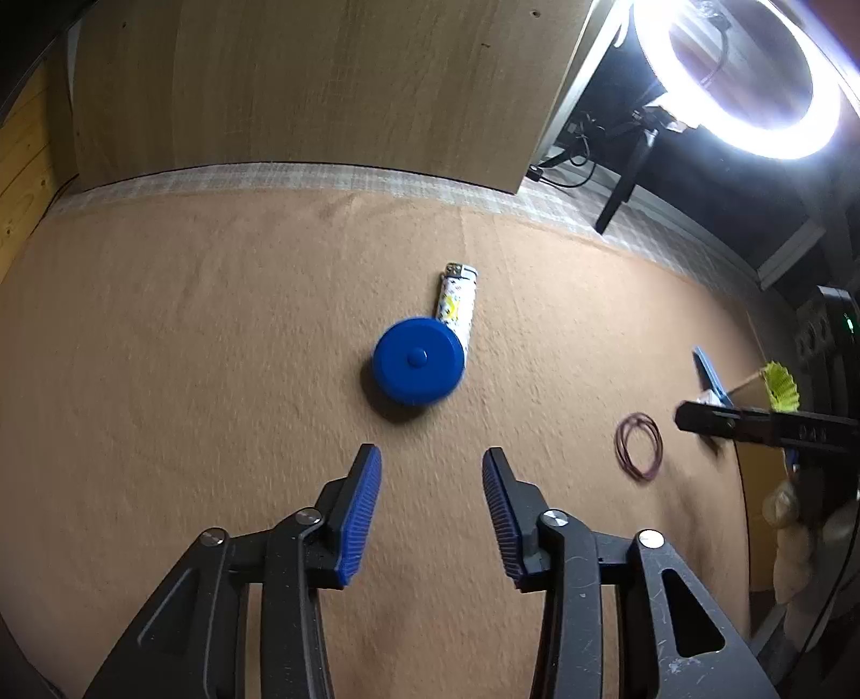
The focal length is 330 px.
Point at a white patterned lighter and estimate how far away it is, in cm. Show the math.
Location: (457, 305)
Edge pixels: (436, 305), (473, 311)
Span in the image = sqrt((473 - 436)**2 + (311 - 305)**2) = 37 px
Actual span ~ 2.5 cm
Distance = focal length * actual span / span in the image = 330 * 2.5 / 37 = 22.3 cm
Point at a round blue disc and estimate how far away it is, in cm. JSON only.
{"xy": [418, 367], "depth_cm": 17.5}
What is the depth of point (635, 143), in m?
0.294
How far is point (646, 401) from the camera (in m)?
0.233
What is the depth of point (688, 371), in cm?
27.1
